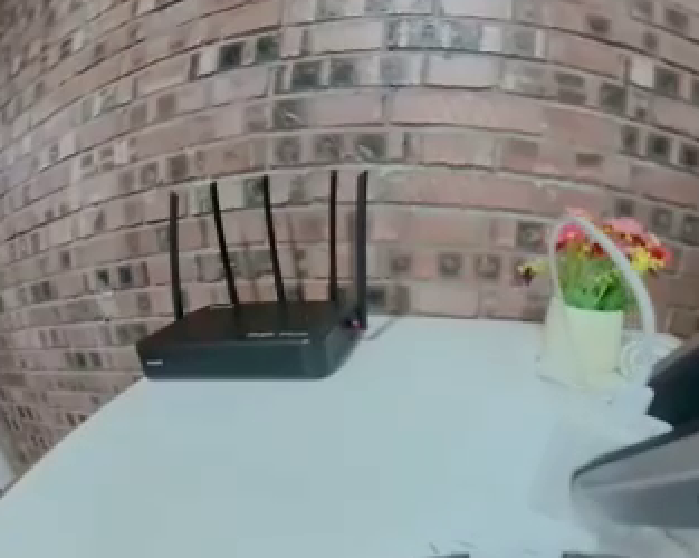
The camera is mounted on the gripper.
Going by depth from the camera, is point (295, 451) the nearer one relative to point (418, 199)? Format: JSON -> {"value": true}
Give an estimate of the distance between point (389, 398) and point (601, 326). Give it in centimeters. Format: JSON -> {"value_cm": 24.8}
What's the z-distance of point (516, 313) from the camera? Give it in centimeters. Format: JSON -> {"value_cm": 51.8}
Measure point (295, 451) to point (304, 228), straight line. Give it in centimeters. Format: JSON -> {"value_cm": 41.9}
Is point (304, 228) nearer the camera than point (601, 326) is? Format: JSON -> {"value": false}
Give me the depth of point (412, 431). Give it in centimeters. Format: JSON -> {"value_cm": 25.0}
